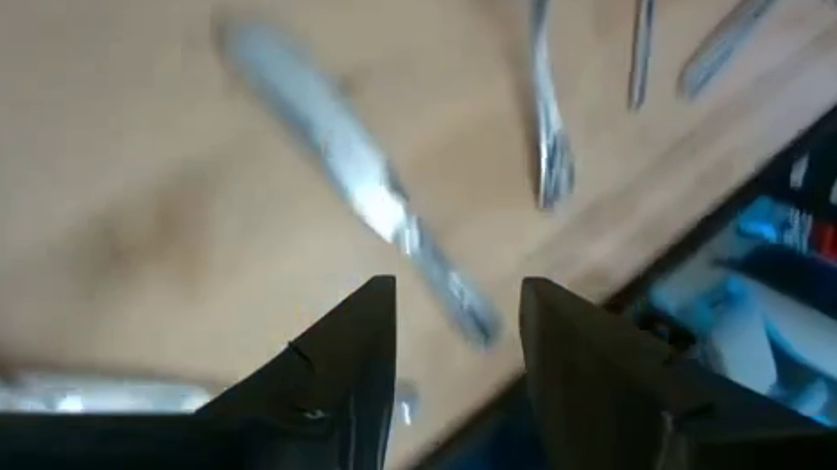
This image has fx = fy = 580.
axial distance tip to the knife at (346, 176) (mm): 104
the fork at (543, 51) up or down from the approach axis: up
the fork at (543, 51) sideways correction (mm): right: 54
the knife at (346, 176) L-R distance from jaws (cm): left: 2.5
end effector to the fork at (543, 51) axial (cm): 15.1
